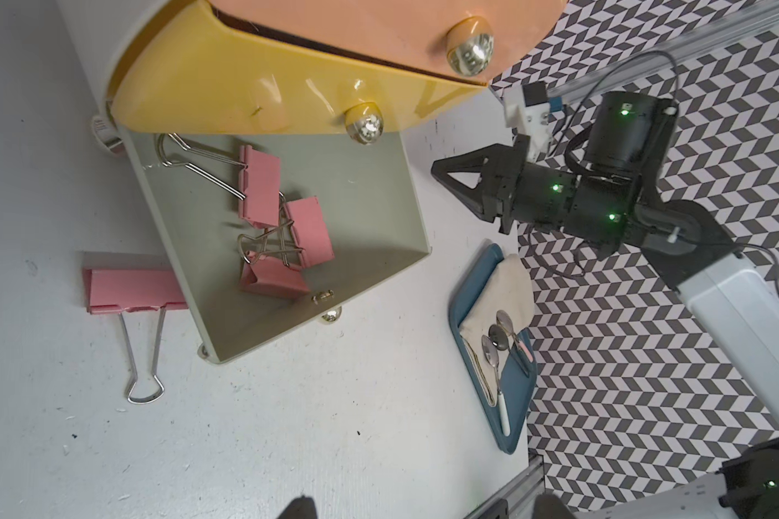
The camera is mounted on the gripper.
Input: What two moves in the plane at right angles to the fingers would put the TCP in line with the grey-green bottom drawer located at column 361, row 195? Give it in cm. Tell me briefly.
Output: 3.9 centimeters left and 0.8 centimeters up.
Input: Forward gap along the gripper's pointing direction between gripper tips and the grey-green bottom drawer located at column 361, row 195? Give it in cm. Tell me briefly.
Output: Around 28.0 centimeters to go.
